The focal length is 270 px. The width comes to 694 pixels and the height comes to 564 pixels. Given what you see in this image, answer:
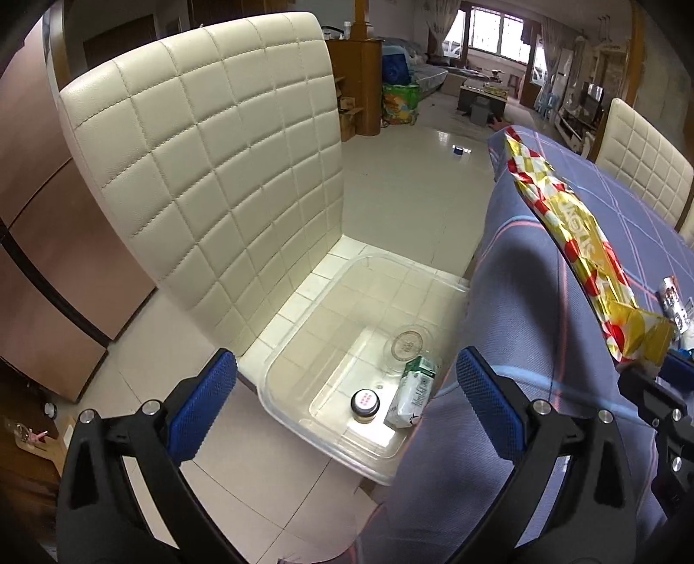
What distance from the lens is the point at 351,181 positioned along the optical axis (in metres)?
1.61

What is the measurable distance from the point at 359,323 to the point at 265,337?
0.18 m

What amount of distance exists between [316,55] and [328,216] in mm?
316

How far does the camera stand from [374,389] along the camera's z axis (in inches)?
16.86

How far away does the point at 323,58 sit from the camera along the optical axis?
31.4 centimetres

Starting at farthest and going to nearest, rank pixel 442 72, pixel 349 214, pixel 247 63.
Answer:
pixel 442 72
pixel 349 214
pixel 247 63

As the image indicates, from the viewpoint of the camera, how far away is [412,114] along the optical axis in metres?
2.23

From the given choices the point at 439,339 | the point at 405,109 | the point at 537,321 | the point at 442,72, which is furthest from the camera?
the point at 442,72

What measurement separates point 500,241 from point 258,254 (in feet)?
1.10

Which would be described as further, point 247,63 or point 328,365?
point 328,365

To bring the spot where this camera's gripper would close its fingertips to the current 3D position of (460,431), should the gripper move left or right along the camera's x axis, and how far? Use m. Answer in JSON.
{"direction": "right", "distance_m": 0.071}

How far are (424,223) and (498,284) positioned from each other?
4.072 feet

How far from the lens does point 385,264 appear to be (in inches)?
15.33

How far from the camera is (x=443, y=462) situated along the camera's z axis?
12.7cm

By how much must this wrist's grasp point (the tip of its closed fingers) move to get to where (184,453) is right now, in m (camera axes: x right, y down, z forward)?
(-0.048, 0.018, -0.074)

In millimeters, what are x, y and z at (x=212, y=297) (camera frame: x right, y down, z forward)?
(-182, 26, 332)

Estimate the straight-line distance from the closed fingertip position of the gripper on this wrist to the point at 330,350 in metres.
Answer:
0.31

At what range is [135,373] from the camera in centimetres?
86.5

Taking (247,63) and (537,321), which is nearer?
(537,321)

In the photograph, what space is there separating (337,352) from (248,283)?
0.19 meters

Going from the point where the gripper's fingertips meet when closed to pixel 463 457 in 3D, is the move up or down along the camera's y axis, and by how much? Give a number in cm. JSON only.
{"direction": "down", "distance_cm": 6.7}

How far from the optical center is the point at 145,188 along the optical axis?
0.20m

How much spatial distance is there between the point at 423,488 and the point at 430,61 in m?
6.09

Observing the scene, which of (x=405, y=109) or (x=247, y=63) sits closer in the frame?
(x=247, y=63)

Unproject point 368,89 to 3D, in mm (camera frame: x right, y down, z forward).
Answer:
(174, -1524, 1755)

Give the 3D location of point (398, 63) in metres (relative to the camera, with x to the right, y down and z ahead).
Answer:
(0.504, -2.063, 1.920)

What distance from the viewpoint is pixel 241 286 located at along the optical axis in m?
0.39
